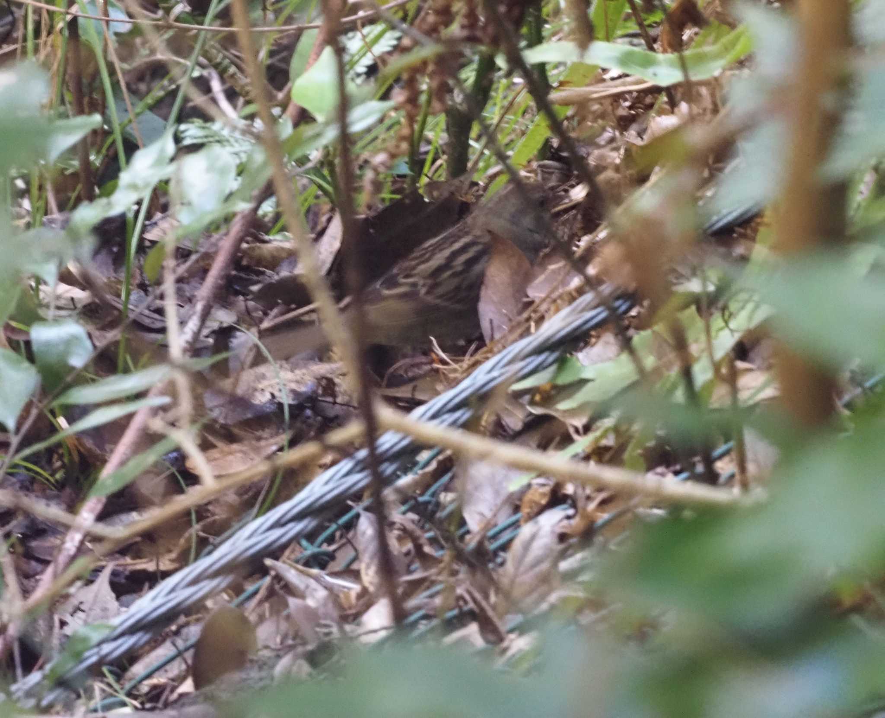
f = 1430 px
Between the green leaf at <649, 58> and the point at <881, 337>, the one that lies farther from the camera is the green leaf at <649, 58>.
In this image, the depth of the point at <811, 165> is roughly 0.419m.
From the point at <881, 337> to the green leaf at <649, 58> it is 0.455m.
The z-distance from the camera to the point at <333, 534> is 0.779m.
The point at <866, 466> sits 0.384m from the camera.
